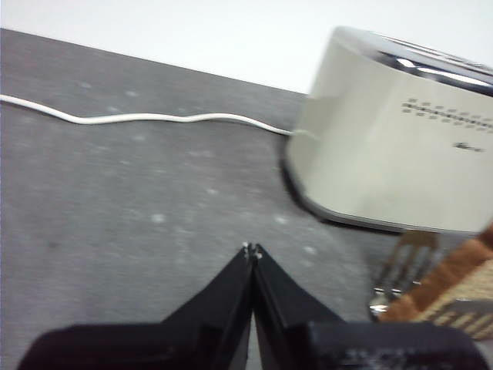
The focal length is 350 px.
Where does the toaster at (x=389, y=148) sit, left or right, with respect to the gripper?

right

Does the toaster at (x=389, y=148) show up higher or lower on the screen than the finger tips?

higher

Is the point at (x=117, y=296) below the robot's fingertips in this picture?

yes

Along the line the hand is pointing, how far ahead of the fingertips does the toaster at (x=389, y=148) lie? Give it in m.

0.20 m

